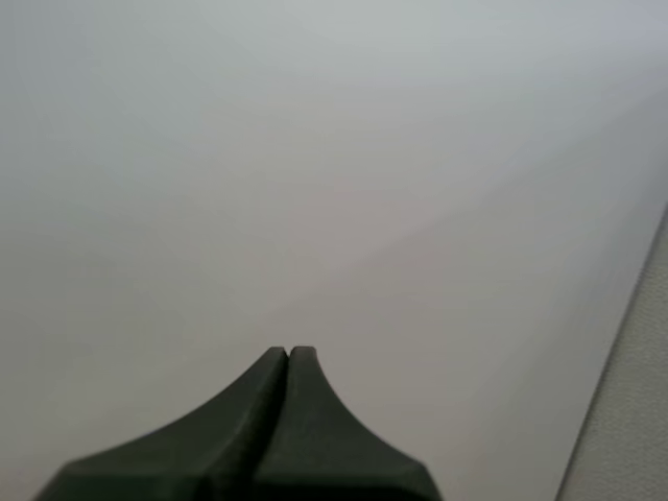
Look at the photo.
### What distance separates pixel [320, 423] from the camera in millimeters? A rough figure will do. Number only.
70

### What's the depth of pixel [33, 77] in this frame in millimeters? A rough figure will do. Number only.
256

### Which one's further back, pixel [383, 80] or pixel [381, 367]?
pixel [381, 367]

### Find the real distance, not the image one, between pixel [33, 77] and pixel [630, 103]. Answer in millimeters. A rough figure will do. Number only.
462

